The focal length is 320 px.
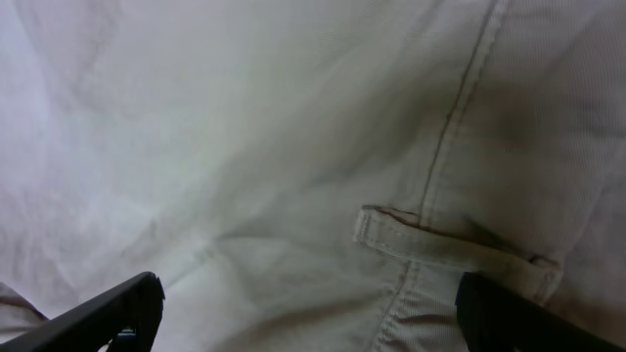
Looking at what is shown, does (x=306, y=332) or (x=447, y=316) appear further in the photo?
(x=306, y=332)

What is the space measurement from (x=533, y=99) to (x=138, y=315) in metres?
0.123

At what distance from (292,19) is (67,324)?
4.31 inches

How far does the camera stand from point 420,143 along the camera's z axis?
0.340 feet

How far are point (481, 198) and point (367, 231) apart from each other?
0.037 m

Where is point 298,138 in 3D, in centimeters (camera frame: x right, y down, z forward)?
(-0.4, -1.4, 11.9)

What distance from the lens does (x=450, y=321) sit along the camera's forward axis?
10.1 centimetres

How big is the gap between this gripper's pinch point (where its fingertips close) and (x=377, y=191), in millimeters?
41

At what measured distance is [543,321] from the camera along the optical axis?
0.064 m

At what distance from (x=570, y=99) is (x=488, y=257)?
0.050m

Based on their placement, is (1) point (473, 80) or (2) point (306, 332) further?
(2) point (306, 332)

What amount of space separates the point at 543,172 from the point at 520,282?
32 mm

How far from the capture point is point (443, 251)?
0.325 ft

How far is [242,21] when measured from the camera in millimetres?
125

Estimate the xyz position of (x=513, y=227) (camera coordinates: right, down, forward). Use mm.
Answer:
(60, 16, 93)

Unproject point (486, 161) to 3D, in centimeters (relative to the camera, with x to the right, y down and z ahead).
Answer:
(5.3, -0.4, 9.5)

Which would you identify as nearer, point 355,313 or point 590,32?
point 590,32

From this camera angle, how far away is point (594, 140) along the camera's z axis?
84 mm

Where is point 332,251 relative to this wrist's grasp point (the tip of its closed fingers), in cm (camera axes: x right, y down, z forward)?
(0.8, -0.7, 2.2)

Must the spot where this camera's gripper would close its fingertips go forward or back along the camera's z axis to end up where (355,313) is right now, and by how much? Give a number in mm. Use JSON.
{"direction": "forward", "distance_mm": 21}

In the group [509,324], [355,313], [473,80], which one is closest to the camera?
[509,324]

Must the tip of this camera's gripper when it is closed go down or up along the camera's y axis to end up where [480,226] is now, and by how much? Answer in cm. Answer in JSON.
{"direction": "up", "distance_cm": 1.9}

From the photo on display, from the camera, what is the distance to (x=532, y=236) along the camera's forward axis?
9.1cm

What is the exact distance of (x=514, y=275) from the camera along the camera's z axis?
0.092 m

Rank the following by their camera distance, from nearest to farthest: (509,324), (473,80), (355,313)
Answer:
(509,324), (473,80), (355,313)

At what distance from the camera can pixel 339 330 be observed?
12.0cm
